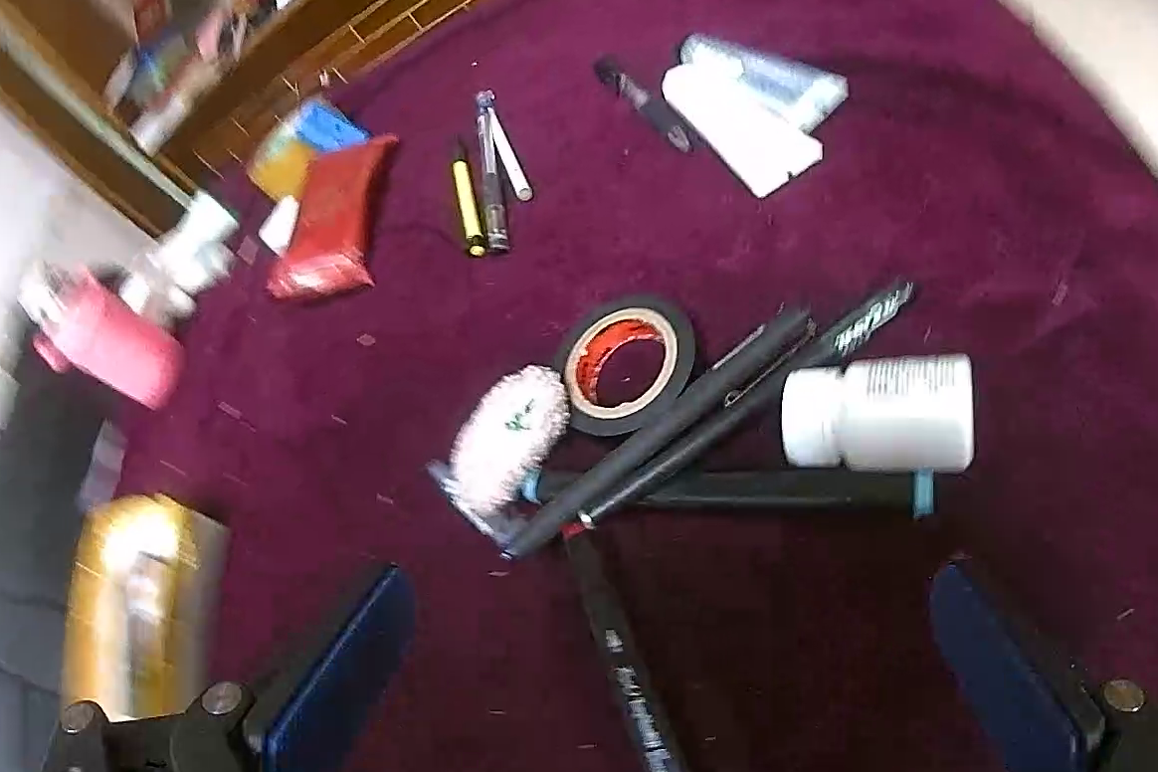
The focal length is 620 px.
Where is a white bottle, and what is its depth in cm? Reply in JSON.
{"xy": [881, 411], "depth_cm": 17.2}
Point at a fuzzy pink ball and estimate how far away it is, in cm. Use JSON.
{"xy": [513, 446], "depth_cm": 22.0}
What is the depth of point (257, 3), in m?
0.874
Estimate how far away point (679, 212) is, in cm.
28.3
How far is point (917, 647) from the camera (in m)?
0.164
